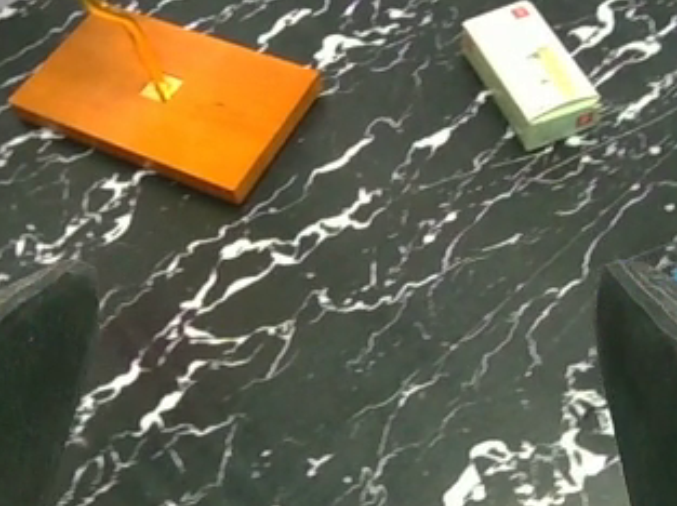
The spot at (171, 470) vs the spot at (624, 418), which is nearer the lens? The spot at (624, 418)
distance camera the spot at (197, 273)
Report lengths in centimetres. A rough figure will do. 58 cm
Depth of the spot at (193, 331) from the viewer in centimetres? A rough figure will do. 55 cm
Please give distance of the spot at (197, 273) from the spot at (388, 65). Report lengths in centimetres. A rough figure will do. 22 cm
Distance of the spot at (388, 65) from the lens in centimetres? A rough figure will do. 65 cm
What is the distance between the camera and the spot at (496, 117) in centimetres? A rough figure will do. 61 cm
